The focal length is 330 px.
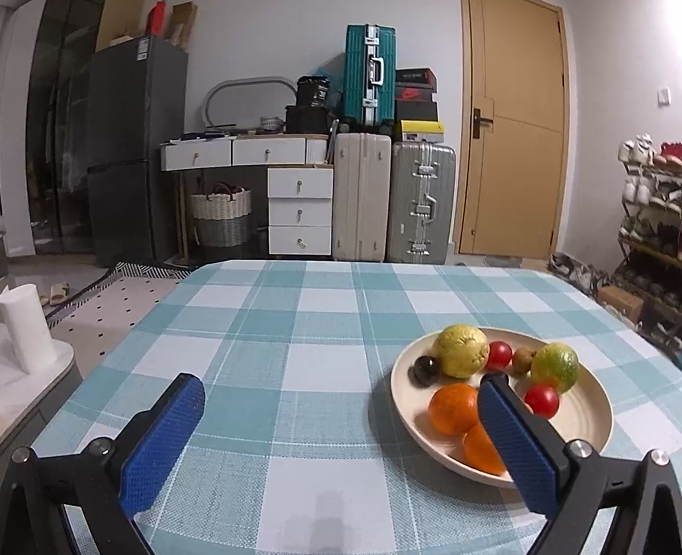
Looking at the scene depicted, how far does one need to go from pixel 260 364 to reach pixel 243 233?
5.315ft

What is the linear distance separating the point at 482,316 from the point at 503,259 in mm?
2095

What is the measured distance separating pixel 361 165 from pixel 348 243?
1.419 ft

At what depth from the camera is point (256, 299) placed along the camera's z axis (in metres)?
0.43

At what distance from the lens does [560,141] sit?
1994 millimetres

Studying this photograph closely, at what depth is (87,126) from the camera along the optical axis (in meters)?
1.46

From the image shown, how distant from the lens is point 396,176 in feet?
5.44

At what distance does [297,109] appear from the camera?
1.58 meters

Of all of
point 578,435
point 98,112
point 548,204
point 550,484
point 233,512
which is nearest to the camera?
point 550,484

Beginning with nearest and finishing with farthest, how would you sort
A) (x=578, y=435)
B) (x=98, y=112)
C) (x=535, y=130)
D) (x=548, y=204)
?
(x=578, y=435)
(x=98, y=112)
(x=535, y=130)
(x=548, y=204)

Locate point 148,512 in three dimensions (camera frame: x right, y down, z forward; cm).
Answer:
(-11.9, 14.4, 13.7)

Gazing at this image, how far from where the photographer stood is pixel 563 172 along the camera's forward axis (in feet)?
6.76

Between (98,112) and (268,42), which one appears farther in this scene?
(268,42)

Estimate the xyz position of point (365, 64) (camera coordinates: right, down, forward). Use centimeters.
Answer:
(12.9, -113.1, 148.2)

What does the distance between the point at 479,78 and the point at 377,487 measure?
8.137ft

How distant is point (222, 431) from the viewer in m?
0.22

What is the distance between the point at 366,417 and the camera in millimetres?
240

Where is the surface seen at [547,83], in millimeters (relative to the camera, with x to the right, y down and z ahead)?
(1587, -1503, 1835)

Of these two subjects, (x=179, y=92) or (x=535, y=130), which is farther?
(x=535, y=130)

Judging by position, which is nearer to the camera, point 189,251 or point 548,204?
point 189,251

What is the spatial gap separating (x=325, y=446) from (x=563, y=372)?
202 millimetres

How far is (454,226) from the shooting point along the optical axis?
2.26m

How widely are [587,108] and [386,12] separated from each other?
1.66 metres
